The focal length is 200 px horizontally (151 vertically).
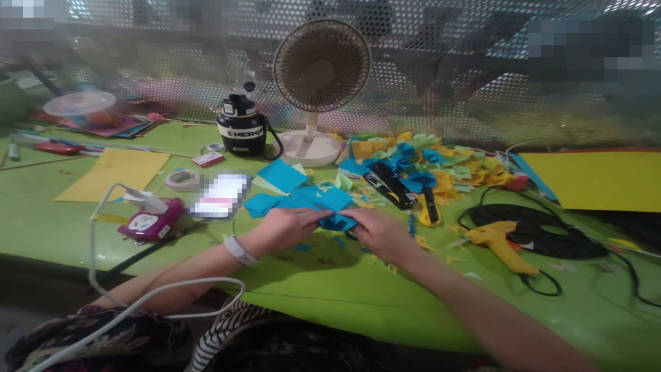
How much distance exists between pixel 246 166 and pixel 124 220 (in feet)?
1.02

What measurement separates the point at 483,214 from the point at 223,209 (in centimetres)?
53.4

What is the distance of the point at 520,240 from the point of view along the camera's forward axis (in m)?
0.44

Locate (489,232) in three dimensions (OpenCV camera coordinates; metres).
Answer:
(0.283, 0.114, 0.412)

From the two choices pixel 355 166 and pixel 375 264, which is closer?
pixel 375 264

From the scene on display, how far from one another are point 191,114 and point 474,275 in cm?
90.0

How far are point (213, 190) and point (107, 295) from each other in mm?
256

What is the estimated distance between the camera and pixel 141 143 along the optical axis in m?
0.50

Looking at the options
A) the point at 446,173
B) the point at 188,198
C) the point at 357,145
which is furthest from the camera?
the point at 357,145

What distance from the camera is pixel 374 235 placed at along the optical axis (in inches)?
10.87

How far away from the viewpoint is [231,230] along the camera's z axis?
12.90 inches

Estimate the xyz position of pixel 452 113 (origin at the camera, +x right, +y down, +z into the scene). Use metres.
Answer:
(0.467, -0.372, 0.920)

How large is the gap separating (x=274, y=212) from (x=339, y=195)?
0.18 metres

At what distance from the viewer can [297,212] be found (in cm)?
26.7

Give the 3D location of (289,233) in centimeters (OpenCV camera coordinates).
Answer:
(-5.3, 8.3, 25.1)

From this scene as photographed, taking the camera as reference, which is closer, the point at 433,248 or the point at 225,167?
the point at 433,248

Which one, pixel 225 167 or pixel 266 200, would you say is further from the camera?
pixel 225 167

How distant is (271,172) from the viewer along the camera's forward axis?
470 mm

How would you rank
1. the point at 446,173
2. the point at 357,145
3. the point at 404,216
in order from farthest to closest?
the point at 357,145
the point at 446,173
the point at 404,216

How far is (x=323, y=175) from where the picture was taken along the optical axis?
511mm

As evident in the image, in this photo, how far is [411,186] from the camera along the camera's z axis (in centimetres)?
52.6

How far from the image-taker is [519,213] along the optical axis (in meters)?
0.50

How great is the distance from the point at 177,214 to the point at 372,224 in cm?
33.5
